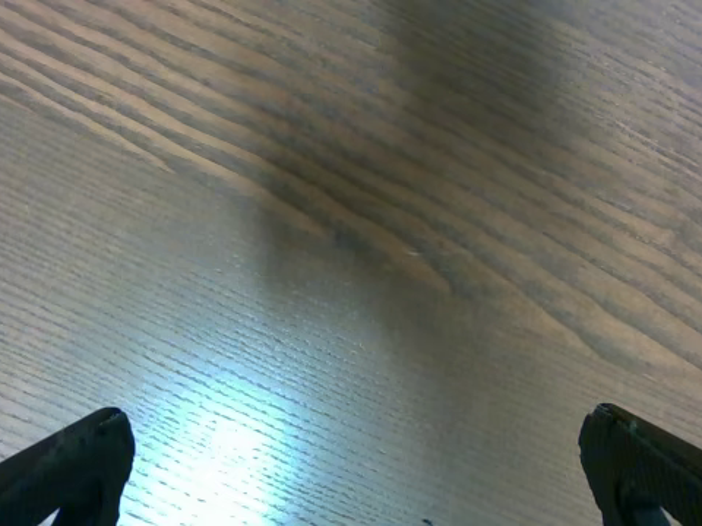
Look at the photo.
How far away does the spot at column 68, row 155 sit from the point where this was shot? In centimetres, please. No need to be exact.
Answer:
21 cm
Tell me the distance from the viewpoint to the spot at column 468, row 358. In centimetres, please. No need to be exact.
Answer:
22 cm
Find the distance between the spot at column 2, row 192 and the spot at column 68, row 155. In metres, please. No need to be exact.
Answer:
0.03 m
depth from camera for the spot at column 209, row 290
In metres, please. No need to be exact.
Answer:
0.21 m
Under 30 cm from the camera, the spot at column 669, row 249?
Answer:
yep
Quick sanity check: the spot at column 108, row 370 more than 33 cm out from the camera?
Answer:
nope
